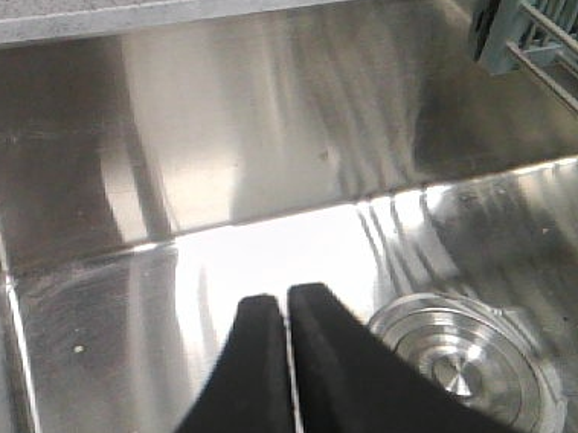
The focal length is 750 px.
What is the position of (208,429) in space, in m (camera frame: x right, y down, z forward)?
(-0.009, 0.023, 0.084)

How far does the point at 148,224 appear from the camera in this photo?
0.513 meters

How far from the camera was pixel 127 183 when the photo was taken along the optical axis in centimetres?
48.0

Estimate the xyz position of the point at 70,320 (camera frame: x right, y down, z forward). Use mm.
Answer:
(-137, 66, 469)

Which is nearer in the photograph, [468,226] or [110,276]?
[110,276]

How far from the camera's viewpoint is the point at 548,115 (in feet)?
2.010

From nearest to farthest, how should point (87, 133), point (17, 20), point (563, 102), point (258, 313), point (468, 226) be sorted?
point (258, 313) < point (17, 20) < point (87, 133) < point (563, 102) < point (468, 226)

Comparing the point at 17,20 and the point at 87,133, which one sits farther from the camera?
the point at 87,133

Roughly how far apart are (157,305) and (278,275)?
93 mm

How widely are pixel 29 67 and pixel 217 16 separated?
0.110m

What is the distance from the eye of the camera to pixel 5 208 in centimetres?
45.4

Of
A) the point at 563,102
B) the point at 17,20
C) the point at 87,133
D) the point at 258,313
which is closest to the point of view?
the point at 258,313

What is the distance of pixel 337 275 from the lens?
1.783 ft

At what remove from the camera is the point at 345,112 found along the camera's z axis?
1.728ft

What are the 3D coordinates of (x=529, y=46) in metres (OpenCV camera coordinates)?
(0.166, -0.118, 0.537)

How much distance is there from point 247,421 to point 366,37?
426 mm

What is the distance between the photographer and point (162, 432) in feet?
1.470

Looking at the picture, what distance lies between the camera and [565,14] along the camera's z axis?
534mm

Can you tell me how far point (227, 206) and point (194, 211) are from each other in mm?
24

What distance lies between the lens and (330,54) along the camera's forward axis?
48.2 centimetres

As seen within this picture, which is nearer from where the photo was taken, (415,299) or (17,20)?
(17,20)

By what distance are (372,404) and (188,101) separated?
38.8 centimetres

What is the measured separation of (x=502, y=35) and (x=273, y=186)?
0.187 m
